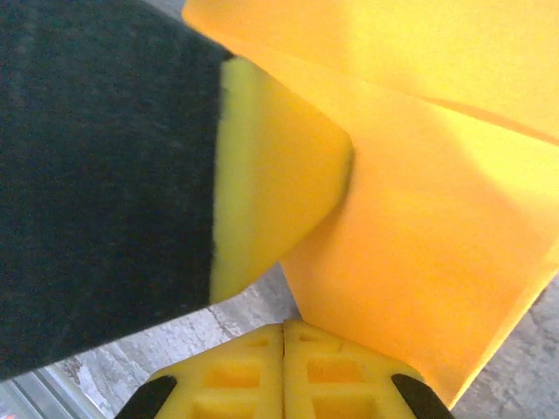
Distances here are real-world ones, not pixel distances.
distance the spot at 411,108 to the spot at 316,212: 3 centimeters.
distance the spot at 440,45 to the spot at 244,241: 5 centimeters.
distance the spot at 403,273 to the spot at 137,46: 7 centimeters.
